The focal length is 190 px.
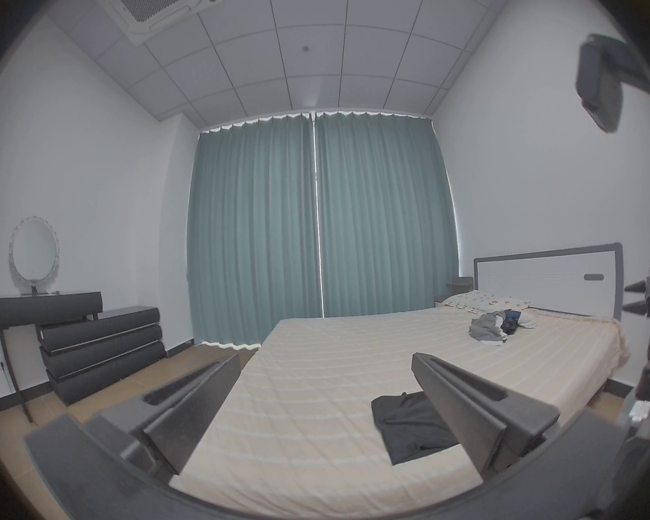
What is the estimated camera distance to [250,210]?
6.680 ft

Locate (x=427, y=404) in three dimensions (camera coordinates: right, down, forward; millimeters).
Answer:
(288, 401, 400)

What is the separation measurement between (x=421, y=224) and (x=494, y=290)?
3.463 ft

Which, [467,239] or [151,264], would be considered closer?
[151,264]

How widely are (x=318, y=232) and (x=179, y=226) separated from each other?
5.464 ft

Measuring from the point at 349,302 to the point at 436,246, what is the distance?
1225 mm

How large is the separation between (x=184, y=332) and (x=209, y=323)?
1.078 feet

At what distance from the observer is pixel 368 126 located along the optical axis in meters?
2.118

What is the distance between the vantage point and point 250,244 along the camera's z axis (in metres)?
2.010

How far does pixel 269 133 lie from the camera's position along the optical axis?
209.5 centimetres

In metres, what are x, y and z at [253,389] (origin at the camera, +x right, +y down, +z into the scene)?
(-0.249, 0.449, 0.545)

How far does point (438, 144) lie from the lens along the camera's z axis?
6.856 feet

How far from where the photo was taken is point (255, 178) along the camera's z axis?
2.060 meters

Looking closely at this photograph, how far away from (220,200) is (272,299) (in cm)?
135.2

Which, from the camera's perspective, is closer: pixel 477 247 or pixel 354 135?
pixel 477 247

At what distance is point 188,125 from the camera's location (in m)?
1.809

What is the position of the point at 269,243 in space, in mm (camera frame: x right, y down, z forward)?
(-604, -185, 2012)

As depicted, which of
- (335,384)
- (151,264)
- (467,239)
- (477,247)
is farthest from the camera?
(467,239)

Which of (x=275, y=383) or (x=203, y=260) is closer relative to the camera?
(x=275, y=383)

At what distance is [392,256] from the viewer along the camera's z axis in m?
2.014

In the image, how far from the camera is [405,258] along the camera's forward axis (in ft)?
6.606

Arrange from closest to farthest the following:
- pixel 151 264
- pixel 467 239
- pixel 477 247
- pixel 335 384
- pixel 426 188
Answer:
pixel 335 384 < pixel 151 264 < pixel 477 247 < pixel 467 239 < pixel 426 188

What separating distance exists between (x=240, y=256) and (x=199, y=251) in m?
0.569
